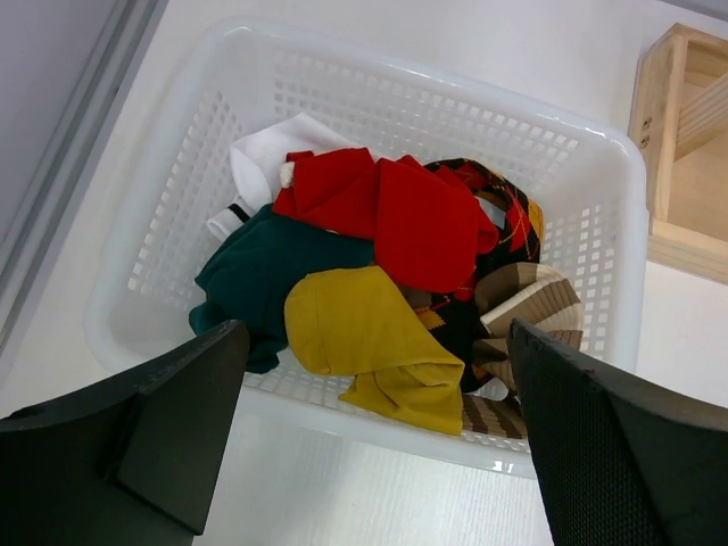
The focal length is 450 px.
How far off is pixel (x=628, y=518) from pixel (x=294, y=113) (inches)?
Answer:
14.6 in
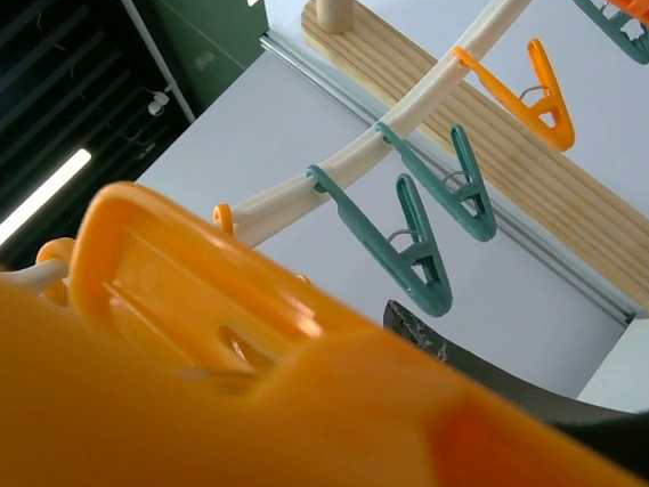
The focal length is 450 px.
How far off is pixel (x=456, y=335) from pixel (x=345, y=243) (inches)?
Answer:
11.2 in
